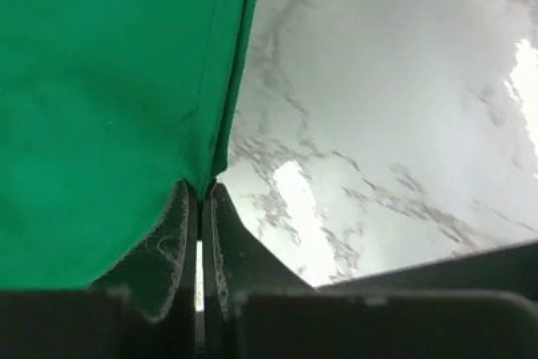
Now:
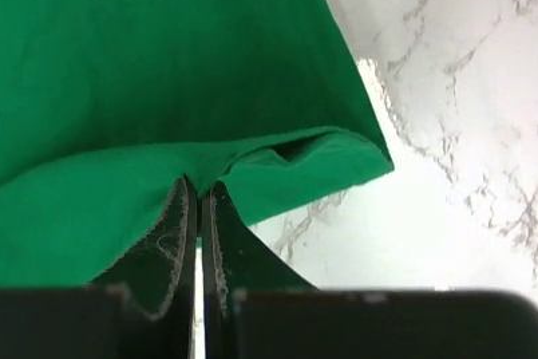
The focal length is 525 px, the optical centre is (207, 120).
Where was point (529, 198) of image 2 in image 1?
out of view
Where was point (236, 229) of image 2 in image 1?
on the gripper
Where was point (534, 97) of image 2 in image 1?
out of view
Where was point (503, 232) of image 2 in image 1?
out of view
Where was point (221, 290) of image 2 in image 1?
on the gripper
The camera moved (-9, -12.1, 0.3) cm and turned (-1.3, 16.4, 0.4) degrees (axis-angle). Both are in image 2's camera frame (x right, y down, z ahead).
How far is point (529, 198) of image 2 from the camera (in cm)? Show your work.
In image 1: out of view, so can't triangulate
Estimated depth ≈ 25.5 cm
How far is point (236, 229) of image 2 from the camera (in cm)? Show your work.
In image 1: it moves with the camera, so can't triangulate
Estimated depth ≈ 10.5 cm
